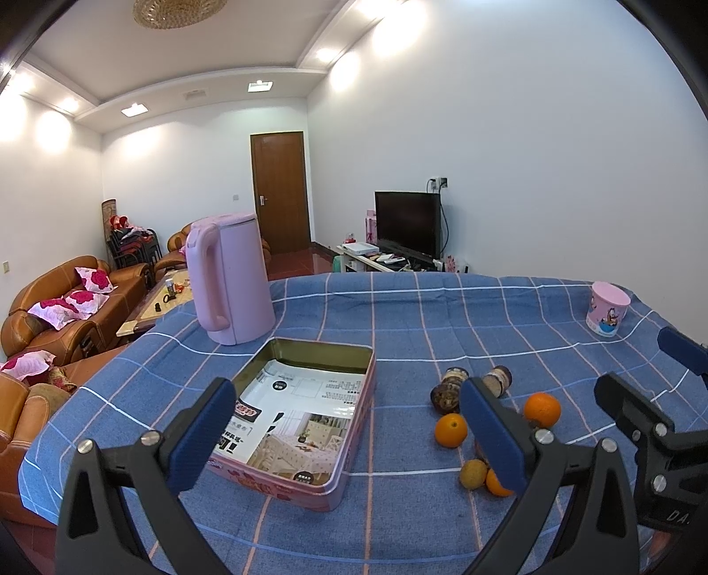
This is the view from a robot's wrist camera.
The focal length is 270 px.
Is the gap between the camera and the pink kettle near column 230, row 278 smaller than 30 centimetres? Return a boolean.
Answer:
false
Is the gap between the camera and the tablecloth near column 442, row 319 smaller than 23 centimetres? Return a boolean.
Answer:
false
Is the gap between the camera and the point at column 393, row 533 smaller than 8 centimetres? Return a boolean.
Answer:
false
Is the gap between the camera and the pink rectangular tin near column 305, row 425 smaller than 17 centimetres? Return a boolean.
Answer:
false
